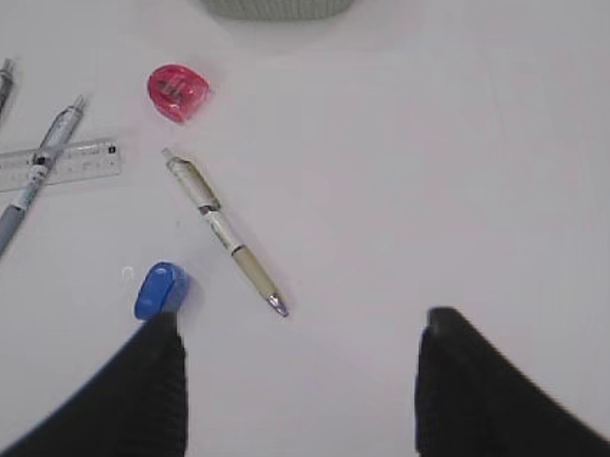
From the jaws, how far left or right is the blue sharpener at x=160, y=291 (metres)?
Roughly 0.080 m left.
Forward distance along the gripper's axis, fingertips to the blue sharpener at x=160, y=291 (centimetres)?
27.1 cm in the pointing direction.
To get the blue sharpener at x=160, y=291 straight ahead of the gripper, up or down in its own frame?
Move the gripper down.
